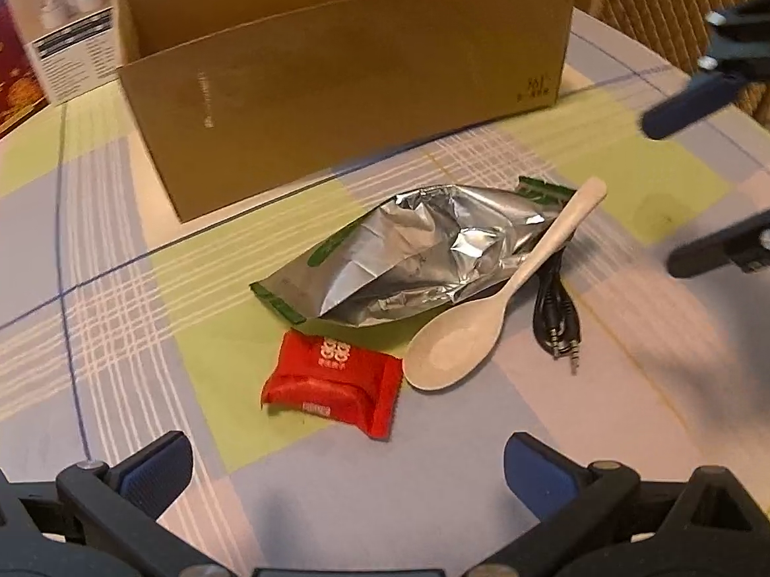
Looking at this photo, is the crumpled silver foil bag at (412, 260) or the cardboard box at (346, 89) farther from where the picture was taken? cardboard box
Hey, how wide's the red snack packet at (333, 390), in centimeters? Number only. 3.7
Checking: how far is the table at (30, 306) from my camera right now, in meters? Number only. 0.295
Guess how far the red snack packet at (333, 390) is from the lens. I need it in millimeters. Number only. 225
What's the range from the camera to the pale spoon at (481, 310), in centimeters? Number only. 25.6
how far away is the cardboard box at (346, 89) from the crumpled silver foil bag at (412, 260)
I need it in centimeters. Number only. 13.0
